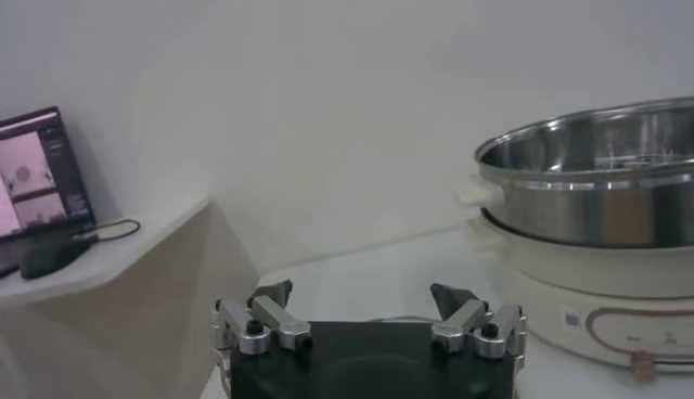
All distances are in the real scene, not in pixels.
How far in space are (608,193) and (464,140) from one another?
421mm

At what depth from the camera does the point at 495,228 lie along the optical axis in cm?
42.9

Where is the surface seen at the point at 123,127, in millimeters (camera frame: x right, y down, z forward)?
(-469, -152, 735)

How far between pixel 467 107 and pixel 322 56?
0.298 m

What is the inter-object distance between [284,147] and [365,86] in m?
0.205

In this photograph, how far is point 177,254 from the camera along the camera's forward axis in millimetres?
816

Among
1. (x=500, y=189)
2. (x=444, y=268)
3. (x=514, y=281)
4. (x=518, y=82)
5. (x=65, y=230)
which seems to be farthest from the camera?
(x=65, y=230)

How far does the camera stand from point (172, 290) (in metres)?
0.844

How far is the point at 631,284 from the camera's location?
1.083ft

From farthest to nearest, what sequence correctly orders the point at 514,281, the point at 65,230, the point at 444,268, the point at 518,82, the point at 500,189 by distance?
the point at 65,230, the point at 518,82, the point at 444,268, the point at 514,281, the point at 500,189

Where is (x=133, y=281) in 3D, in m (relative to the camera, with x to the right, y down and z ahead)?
(-0.510, 0.191, 0.841)

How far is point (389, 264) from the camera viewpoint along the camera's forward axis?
2.279ft

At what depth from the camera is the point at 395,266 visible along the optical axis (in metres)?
0.684

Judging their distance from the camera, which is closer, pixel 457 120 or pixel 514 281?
pixel 514 281

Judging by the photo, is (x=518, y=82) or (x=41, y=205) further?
(x=41, y=205)

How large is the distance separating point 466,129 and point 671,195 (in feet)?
1.455

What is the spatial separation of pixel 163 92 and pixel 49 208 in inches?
13.85

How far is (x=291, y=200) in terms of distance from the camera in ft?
2.515

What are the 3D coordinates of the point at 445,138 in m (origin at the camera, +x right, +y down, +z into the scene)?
(0.193, -0.125, 0.715)

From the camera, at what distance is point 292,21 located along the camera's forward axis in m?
0.662

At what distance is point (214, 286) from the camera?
83.8 cm

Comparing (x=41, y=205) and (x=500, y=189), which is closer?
(x=500, y=189)

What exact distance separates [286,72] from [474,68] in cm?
35.9
